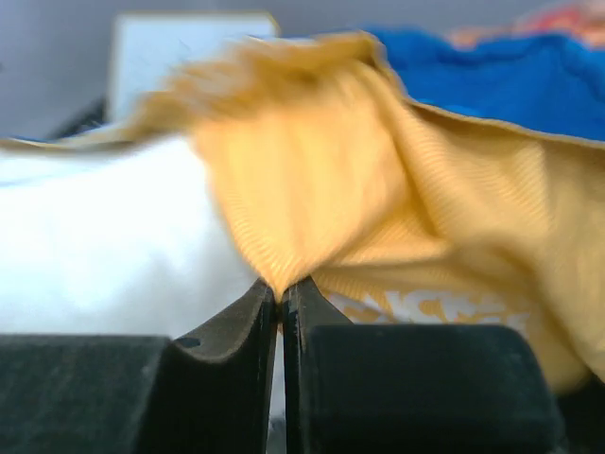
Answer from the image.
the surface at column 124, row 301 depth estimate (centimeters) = 20
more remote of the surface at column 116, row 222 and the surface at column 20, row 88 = surface at column 20, row 88
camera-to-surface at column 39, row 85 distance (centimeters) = 70
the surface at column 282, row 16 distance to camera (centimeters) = 65
